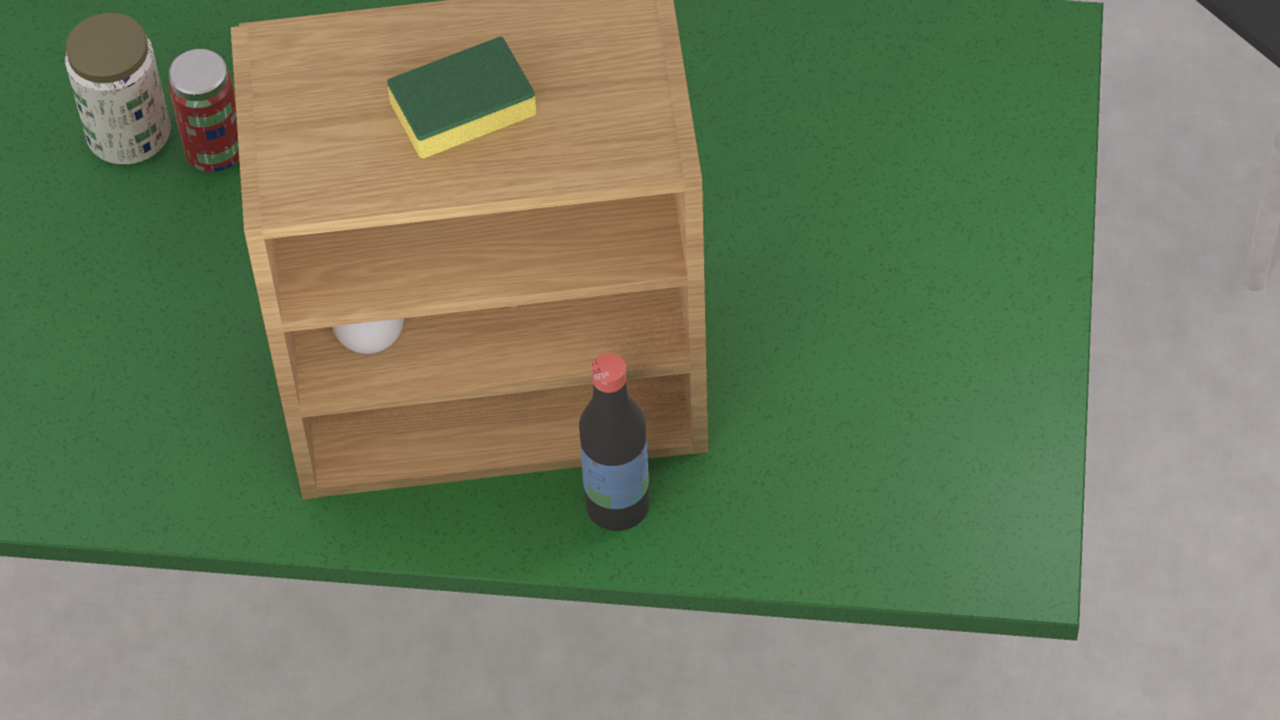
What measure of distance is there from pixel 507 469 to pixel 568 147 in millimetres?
432

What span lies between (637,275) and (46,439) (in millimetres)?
641

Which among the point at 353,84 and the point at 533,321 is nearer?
the point at 353,84

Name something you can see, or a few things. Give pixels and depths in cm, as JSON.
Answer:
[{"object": "bottle", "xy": [613, 450], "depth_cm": 300.0}, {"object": "sponge", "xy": [461, 97], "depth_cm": 281.8}]

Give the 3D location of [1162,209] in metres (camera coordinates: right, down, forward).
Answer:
(0.672, -0.193, 4.320)

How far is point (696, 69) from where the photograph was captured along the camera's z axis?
341.3cm

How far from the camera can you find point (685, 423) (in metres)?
3.163

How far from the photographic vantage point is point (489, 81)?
2.826 meters

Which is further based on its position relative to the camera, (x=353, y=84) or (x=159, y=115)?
(x=159, y=115)

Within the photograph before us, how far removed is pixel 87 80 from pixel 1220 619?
1.539 metres

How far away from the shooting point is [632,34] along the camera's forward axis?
2.889 meters

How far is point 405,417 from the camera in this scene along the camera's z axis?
317.5 centimetres

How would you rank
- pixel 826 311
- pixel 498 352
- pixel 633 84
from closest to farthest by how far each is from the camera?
pixel 633 84 → pixel 498 352 → pixel 826 311

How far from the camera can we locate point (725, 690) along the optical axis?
3.956 m

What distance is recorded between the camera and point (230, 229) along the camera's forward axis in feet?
10.892

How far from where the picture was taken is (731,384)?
3.203 m

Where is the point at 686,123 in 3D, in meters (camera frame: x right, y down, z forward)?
(0.039, -0.199, 2.834)

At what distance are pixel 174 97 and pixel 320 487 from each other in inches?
16.83
